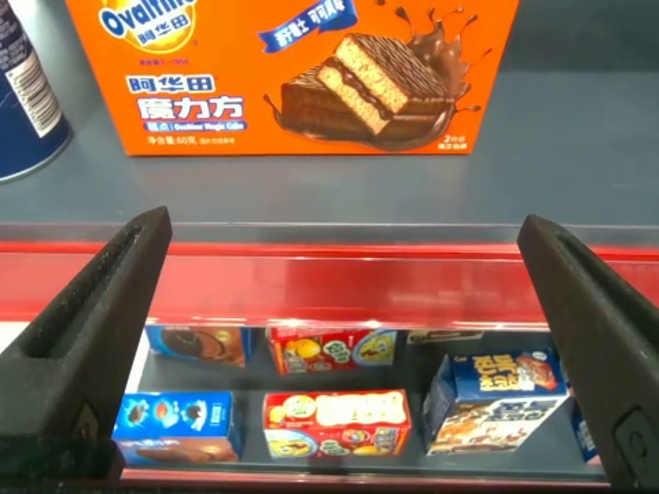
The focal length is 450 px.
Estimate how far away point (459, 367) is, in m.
0.44
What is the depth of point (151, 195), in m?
0.21
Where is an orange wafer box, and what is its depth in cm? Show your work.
Location: (258, 76)
Edges: (96, 77), (493, 77)
Size in pixels = 493 − 96 = 397 px
True size ≈ 18.2 cm
Distance = focal length × true size ÷ size in pixels = 450 × 18.2 ÷ 397 = 20.6 cm
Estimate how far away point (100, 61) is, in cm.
20.4
